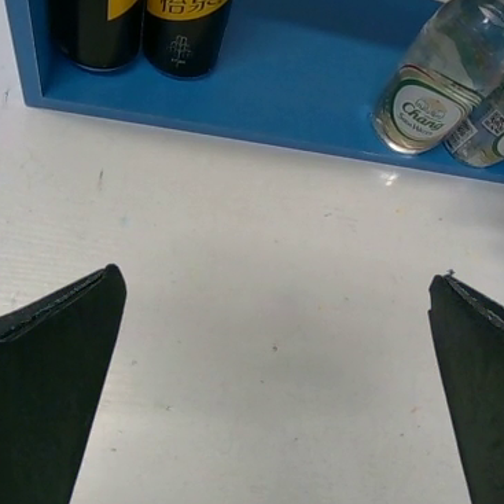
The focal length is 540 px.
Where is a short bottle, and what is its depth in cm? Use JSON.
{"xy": [460, 52], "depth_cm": 34.4}
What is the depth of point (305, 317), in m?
0.364
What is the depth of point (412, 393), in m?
0.367
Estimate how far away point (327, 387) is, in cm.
34.9
